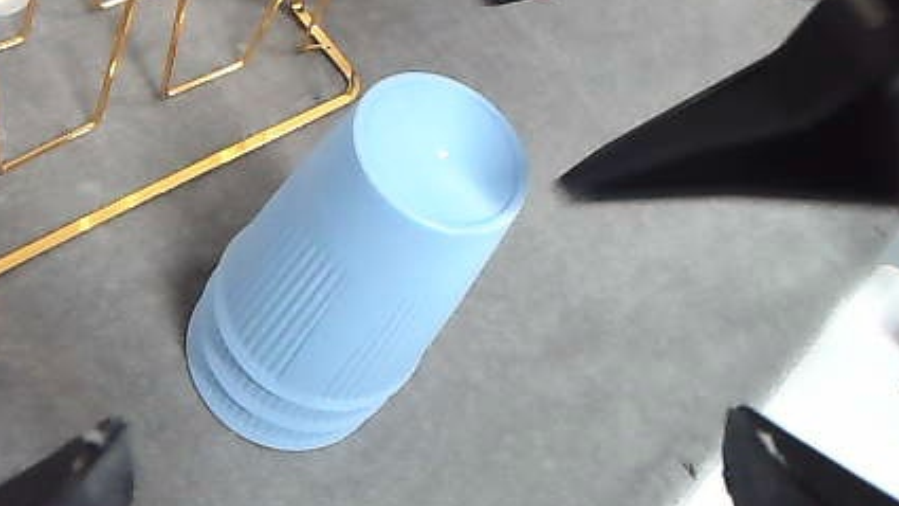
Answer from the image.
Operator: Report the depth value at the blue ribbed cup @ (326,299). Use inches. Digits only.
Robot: 11.7
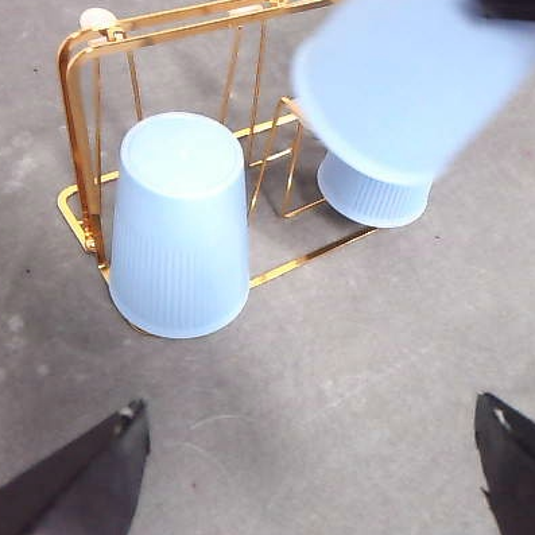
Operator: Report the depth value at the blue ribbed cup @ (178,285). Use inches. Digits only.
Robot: 12.6
